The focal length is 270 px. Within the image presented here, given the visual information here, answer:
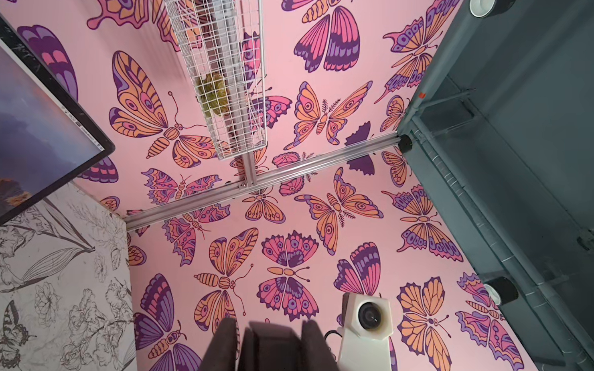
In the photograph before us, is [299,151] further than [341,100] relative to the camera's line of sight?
Yes

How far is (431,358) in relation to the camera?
2.316 feet

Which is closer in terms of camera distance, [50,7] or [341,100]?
[50,7]

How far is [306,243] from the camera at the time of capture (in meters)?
0.818

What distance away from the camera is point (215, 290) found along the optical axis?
0.742 metres

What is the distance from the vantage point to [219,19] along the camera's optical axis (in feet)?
1.303

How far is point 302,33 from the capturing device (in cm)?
53.0

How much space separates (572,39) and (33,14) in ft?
8.250

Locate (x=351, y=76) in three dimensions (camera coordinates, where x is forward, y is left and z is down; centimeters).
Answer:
(68.1, -12.9, -25.3)

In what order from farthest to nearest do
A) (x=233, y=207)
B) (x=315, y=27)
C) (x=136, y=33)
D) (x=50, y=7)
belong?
(x=233, y=207)
(x=315, y=27)
(x=136, y=33)
(x=50, y=7)

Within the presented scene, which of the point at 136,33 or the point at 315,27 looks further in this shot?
the point at 315,27

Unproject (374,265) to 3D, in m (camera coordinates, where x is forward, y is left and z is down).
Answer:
(0.799, -0.213, 0.213)

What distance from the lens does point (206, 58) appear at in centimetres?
45.9

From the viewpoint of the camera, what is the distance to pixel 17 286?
0.353 m

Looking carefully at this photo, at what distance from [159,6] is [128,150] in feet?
1.043

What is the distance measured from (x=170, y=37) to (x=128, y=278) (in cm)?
57.8

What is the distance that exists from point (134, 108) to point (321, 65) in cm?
40.4

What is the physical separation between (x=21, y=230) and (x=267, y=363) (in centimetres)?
53.0

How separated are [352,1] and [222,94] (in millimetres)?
316

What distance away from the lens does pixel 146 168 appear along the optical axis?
64.8 centimetres

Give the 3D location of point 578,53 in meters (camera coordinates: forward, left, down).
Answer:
(1.765, -1.644, -0.727)

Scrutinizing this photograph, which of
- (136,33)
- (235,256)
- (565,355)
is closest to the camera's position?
(136,33)

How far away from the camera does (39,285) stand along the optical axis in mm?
389
